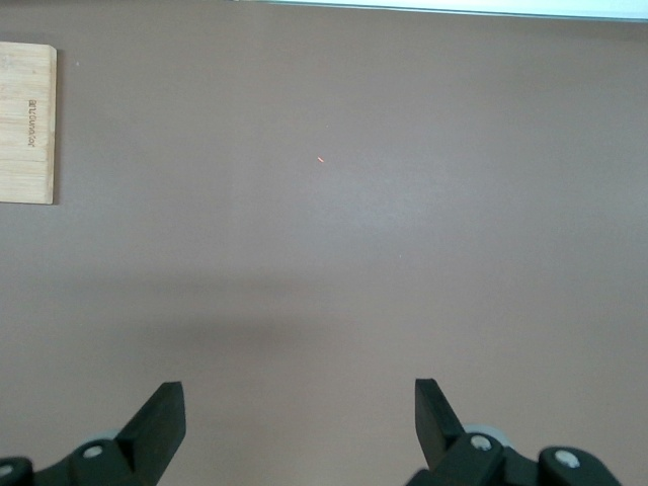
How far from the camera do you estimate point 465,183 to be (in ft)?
2.025

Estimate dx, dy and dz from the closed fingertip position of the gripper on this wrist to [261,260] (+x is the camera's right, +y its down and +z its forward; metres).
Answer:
(-0.091, -0.034, 0.454)

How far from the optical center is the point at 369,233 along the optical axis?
2.028 ft

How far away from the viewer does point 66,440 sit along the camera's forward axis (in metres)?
0.624

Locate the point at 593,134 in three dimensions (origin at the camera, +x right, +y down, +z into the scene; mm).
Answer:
(425, -176, 617)

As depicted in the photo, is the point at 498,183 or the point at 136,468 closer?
the point at 136,468

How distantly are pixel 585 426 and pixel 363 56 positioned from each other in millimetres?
697

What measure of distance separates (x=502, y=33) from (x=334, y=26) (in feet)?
0.866

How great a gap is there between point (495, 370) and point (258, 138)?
529mm

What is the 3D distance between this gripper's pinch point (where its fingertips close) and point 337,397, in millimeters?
501

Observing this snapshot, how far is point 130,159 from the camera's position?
23.94 inches

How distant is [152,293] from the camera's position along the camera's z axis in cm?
61.7

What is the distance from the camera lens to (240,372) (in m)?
0.624

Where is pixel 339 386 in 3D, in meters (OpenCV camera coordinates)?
(0.021, 0.227, 0.627)

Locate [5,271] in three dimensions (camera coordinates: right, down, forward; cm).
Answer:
(-50.6, 4.3, 61.2)

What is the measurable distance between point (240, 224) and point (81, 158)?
0.268 meters

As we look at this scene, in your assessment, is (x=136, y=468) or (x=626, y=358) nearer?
(x=136, y=468)

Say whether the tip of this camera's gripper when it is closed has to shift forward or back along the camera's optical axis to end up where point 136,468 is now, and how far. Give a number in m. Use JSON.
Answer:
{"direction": "back", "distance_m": 0.048}

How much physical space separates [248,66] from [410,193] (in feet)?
1.053

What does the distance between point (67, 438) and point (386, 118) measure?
721 millimetres

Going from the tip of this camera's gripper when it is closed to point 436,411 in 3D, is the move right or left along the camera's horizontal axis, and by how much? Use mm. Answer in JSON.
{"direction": "right", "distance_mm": 45}

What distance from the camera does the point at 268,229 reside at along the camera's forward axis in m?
0.616

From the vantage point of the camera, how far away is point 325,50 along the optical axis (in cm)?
60.6

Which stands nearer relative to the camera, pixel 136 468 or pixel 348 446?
pixel 136 468

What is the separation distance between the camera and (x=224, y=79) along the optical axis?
1.986 feet
